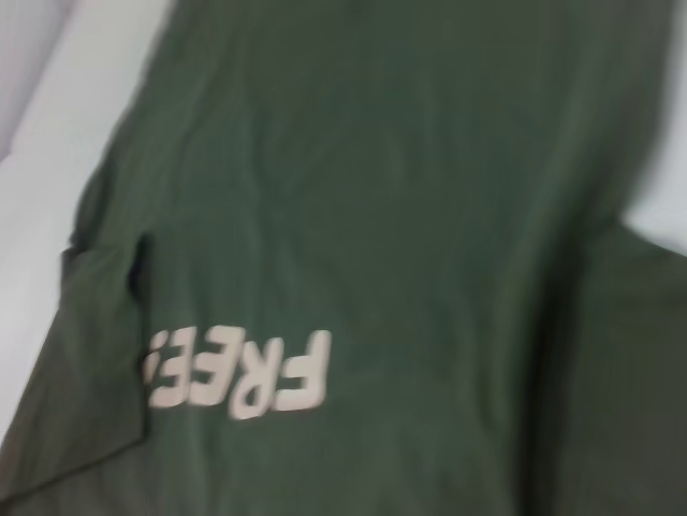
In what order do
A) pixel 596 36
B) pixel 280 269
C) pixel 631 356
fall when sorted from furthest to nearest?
pixel 280 269, pixel 596 36, pixel 631 356

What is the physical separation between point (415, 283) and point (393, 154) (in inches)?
3.78

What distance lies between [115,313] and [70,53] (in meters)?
0.48

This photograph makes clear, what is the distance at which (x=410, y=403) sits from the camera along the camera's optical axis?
0.32m

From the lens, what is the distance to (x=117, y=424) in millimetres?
456

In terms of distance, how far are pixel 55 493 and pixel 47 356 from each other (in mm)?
123

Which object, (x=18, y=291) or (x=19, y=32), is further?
(x=19, y=32)

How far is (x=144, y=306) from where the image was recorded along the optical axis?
0.50 meters

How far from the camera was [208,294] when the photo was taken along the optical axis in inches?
18.09

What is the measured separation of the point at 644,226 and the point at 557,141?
0.227 ft

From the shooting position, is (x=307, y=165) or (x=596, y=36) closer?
(x=596, y=36)

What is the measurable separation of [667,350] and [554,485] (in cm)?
7.1

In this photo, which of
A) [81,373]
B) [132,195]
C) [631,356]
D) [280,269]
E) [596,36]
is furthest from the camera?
[132,195]

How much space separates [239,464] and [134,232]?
257 mm

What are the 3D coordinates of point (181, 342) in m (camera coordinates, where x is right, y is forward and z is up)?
(-0.117, 0.455, -0.057)

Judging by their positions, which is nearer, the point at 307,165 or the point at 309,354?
the point at 309,354

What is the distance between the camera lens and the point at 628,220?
0.30m

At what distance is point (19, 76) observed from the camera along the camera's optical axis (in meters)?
0.87

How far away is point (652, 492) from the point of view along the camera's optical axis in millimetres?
246

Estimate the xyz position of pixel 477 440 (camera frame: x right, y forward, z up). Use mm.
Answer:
(56, 289, -79)

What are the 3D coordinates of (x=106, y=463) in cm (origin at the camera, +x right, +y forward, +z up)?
(-16.5, 44.6, -13.8)

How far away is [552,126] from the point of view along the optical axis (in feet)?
1.12

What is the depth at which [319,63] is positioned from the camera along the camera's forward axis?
0.50 meters
